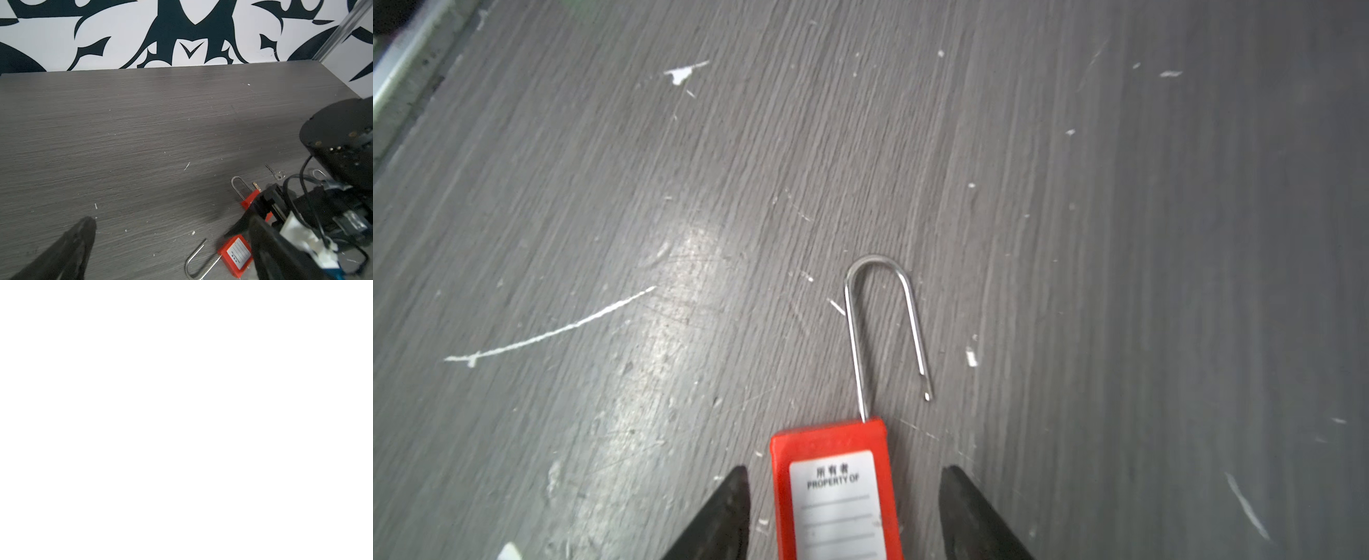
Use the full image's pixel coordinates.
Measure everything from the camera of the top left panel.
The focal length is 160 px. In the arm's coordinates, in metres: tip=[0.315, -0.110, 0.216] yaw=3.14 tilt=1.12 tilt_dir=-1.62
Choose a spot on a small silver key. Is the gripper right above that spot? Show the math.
Small silver key: pixel (276, 173)
Where the gripper would land: (156, 252)
Gap right in the picture ≈ 0.265 m
Gap up in the picture ≈ 0.133 m
Picture right, in the arm's axes = (cos(yaw), sin(yaw)) = (cos(3.14), sin(3.14)) = (-1.000, 0.002)
Picture up, in the arm's axes = (-sin(yaw), cos(yaw)) = (-0.002, -1.000)
Move = gap right × picture right + gap up × picture up = 0.265 × (-1.000, 0.002) + 0.133 × (-0.002, -1.000) = (-0.265, -0.132) m
Goal = tip + move = (0.315, -0.110) + (-0.265, -0.132) = (0.050, -0.242) m
Length of the move = √((-0.265)² + (-0.132)²) = 0.296 m
Lined up (within 0.02 m)? 0.296 ≥ 0.02, so no
